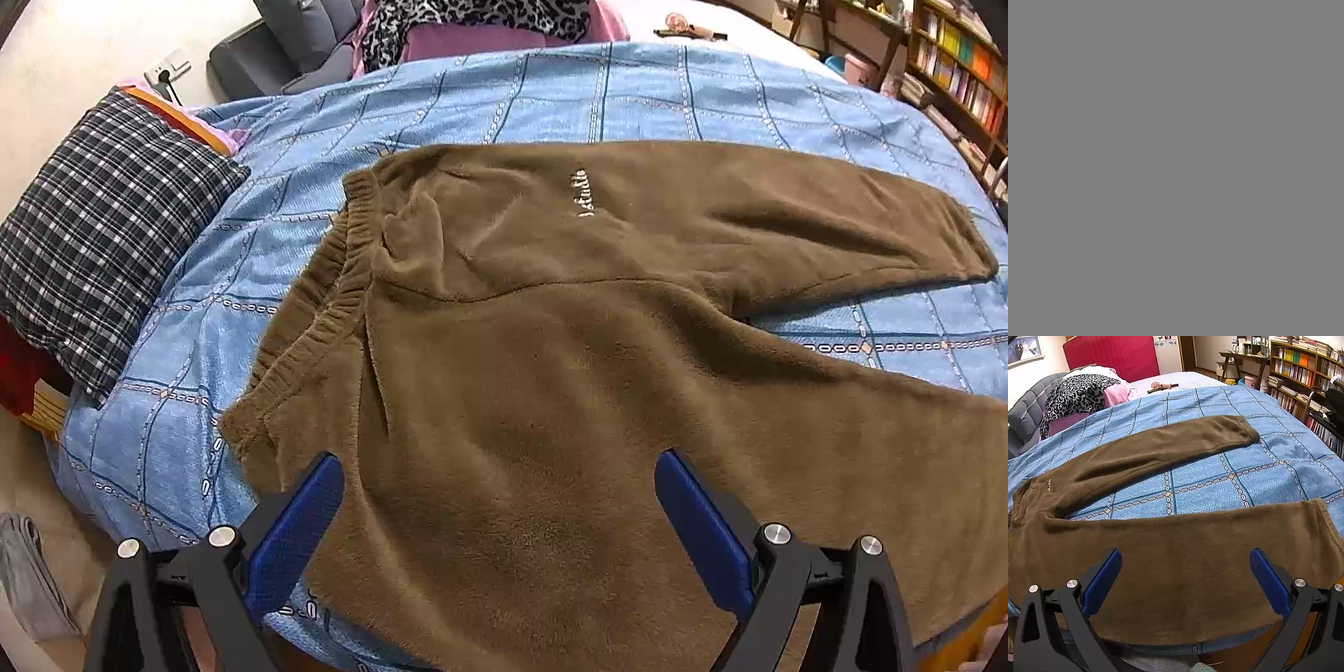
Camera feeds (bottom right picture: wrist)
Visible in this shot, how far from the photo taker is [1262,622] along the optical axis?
0.149 meters

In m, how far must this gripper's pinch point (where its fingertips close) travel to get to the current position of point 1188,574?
0.096

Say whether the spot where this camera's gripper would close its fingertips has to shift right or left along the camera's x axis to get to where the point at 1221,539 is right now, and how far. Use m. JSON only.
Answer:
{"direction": "right", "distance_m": 0.057}

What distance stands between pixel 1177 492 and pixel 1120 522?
0.121m

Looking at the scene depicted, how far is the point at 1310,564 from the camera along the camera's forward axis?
6.53 inches

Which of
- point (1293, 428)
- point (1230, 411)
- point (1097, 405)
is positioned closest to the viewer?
point (1293, 428)

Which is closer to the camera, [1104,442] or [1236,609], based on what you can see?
[1236,609]

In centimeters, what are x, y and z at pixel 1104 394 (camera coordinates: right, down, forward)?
(-50.5, -75.8, 82.5)

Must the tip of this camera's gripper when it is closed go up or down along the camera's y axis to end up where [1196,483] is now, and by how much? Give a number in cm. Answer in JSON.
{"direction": "up", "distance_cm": 8.0}

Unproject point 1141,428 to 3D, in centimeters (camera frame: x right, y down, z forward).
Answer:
(-12.2, -25.9, 49.6)

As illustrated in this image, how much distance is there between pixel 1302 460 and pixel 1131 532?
0.422 meters

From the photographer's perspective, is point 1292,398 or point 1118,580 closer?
point 1118,580

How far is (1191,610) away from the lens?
0.594 feet

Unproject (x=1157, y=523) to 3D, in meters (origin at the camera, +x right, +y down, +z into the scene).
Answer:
(-0.029, 0.030, 0.246)

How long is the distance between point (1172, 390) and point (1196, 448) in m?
1.324

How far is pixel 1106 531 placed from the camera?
25.9 centimetres

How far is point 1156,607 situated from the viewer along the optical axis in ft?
0.620

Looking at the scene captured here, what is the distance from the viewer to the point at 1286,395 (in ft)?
4.713

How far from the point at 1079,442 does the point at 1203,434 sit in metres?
0.497

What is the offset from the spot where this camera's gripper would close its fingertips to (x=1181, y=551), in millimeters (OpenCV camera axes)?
(-1, 30, 91)

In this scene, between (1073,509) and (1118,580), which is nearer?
(1118,580)

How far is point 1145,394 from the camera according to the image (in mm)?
1308

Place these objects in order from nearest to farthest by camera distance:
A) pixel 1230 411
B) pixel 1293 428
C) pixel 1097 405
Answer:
pixel 1293 428, pixel 1230 411, pixel 1097 405

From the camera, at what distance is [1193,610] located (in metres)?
0.180

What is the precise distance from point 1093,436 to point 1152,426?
261mm

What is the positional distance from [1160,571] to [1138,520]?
0.301ft

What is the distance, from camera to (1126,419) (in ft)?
1.816
